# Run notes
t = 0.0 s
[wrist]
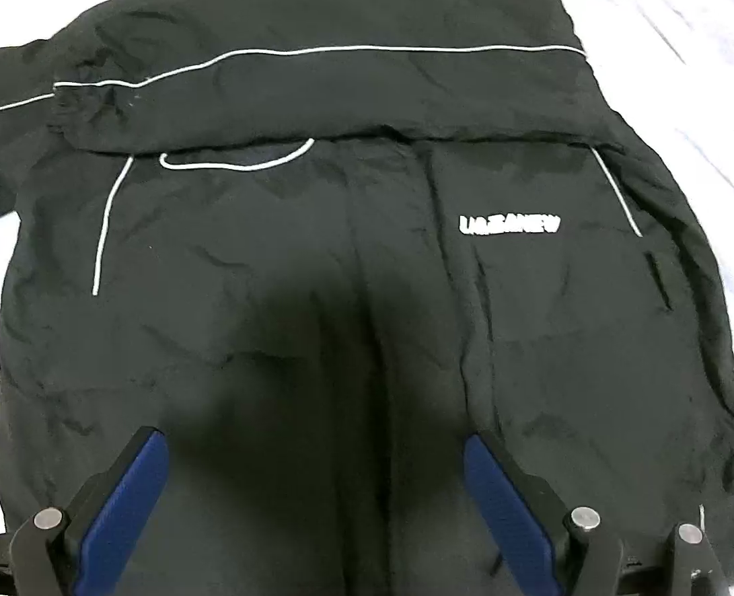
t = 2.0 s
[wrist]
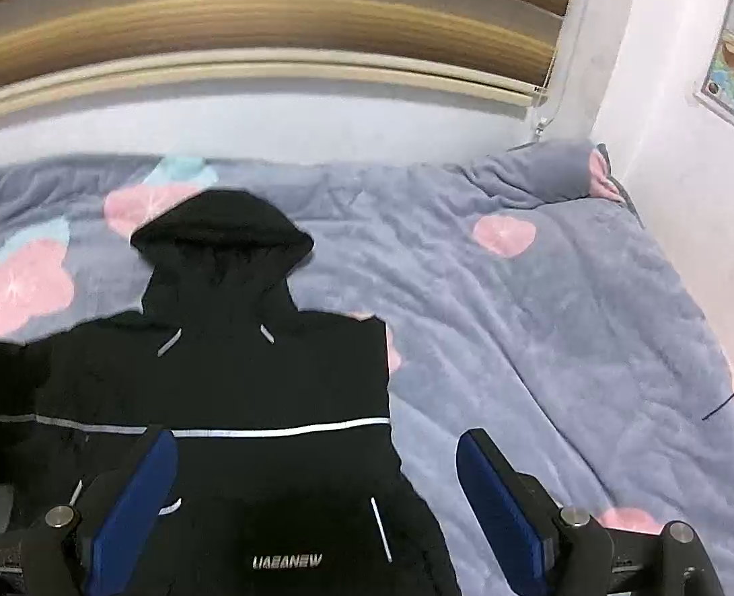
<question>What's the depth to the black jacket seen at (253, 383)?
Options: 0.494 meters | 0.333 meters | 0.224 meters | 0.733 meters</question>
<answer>0.494 meters</answer>
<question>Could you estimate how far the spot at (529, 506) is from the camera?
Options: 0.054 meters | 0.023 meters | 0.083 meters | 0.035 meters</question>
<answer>0.083 meters</answer>
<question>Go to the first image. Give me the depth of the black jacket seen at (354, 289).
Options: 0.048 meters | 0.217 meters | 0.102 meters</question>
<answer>0.217 meters</answer>
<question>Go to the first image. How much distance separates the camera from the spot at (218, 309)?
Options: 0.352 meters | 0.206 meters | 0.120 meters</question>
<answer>0.206 meters</answer>
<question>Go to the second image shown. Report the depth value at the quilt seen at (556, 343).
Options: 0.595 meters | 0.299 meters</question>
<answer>0.595 meters</answer>
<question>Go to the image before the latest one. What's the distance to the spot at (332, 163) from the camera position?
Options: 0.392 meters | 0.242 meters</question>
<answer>0.242 meters</answer>
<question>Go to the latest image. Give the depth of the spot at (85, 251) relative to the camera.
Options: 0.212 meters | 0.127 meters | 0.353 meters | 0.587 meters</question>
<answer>0.587 meters</answer>
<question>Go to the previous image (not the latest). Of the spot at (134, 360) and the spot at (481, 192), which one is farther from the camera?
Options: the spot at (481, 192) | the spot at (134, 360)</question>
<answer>the spot at (481, 192)</answer>
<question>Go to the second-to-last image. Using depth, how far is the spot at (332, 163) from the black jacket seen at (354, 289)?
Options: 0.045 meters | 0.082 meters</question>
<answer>0.082 meters</answer>
